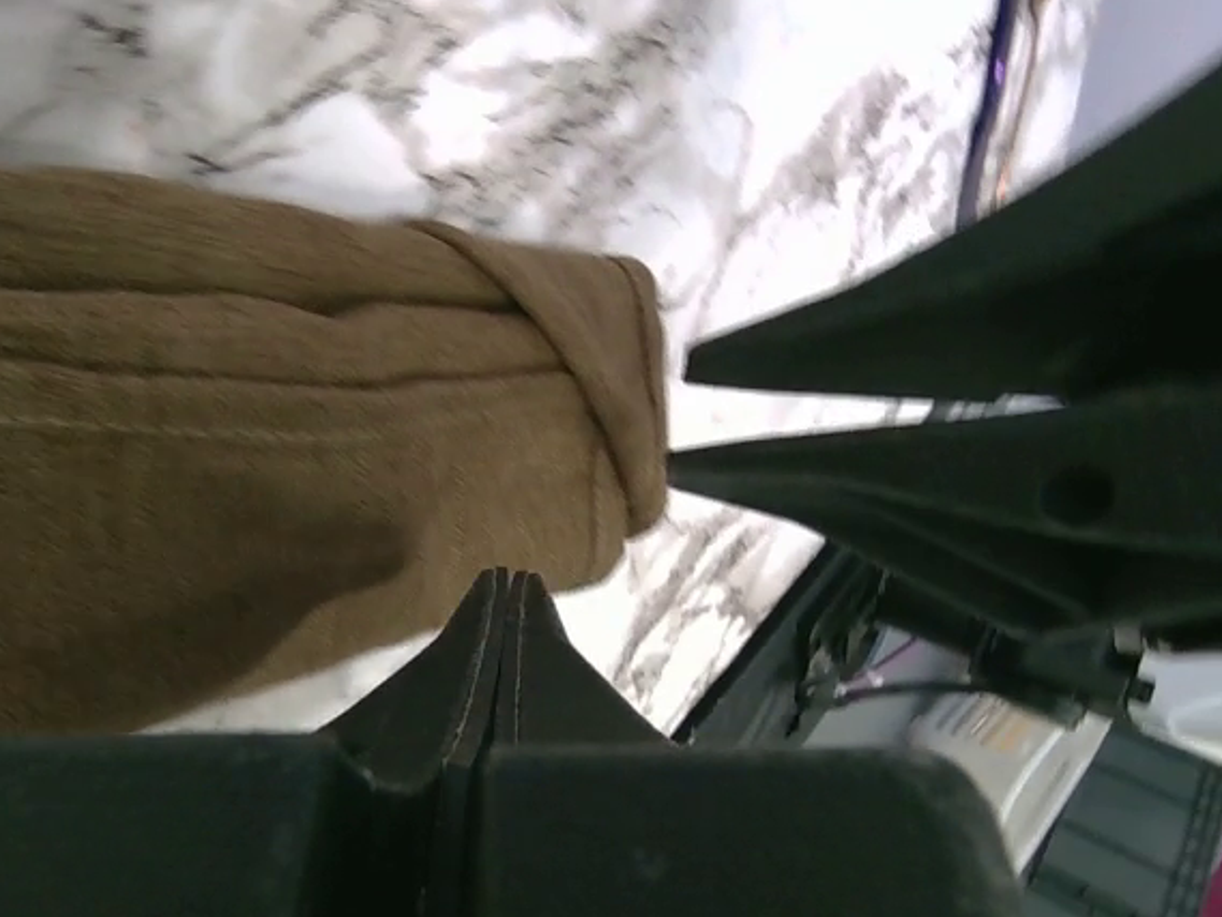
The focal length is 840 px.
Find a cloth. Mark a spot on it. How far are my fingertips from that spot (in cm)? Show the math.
Where the fingertips would meet: pixel (510, 591), depth ≈ 14.9 cm
Cloth: pixel (194, 447), depth ≈ 12.0 cm
Ahead = object depth - fingertip depth = 12.0 - 14.9 = -2.9 cm
Right of the fingertips ≈ -4.4 cm
Down from the fingertips ≈ -2.4 cm
Distance = sqrt(ahead^2 + right^2 + down^2) = sqrt((-2.9)^2 + (-4.4)^2 + (-2.4)^2) = 5.8 cm
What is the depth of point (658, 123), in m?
0.216
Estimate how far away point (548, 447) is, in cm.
18.3
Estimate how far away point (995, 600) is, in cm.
16.0
